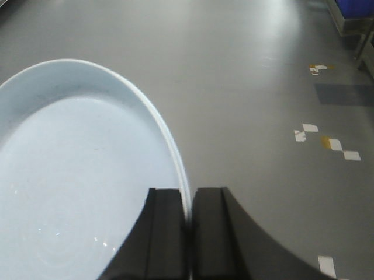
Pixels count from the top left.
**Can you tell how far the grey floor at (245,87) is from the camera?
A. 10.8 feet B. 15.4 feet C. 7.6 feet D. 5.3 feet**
D.

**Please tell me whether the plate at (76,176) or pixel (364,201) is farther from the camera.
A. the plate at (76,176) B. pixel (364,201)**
B.

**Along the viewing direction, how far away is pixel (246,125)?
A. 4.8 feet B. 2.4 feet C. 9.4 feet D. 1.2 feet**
A.

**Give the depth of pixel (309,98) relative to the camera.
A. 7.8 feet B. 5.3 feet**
B.

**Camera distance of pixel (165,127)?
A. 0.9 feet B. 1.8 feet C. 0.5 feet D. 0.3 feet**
C.

